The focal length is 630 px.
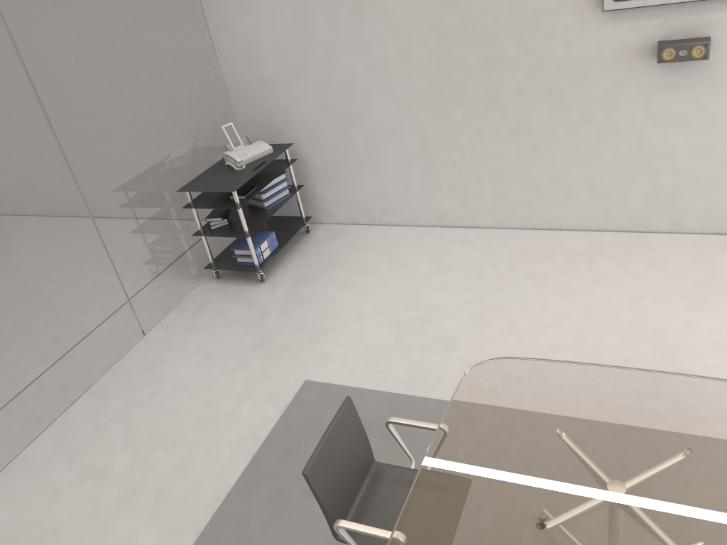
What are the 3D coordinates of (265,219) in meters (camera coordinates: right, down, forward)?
(-0.81, -0.44, 5.21)

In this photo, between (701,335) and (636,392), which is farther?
(701,335)

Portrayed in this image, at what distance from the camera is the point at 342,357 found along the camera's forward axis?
4198 mm

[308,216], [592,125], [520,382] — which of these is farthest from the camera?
[308,216]

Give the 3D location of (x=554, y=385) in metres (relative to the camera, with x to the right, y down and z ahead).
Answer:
(0.79, 0.47, 2.59)

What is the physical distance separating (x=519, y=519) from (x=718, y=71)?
3.42 m

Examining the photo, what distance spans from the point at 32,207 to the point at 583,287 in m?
3.66

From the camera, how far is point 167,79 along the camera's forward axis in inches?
194

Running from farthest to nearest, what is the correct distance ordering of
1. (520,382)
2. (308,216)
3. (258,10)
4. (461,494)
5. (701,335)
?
(308,216) → (258,10) → (701,335) → (520,382) → (461,494)

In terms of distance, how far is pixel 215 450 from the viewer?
3.66 m

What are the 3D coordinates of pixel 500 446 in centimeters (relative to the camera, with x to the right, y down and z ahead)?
(52, 66, 237)

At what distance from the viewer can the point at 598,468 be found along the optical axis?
2.21 meters

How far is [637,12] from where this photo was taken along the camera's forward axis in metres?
4.08

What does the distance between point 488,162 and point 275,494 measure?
306cm

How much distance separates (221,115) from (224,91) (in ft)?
0.73

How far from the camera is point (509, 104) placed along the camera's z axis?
4.73 m

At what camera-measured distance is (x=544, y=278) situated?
4562 millimetres

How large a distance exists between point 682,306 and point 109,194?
155 inches

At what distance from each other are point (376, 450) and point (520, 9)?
3097 mm

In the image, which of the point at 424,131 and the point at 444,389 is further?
the point at 424,131

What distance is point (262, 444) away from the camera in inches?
143

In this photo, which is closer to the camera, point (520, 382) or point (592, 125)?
point (520, 382)

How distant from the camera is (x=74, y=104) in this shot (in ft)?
13.7
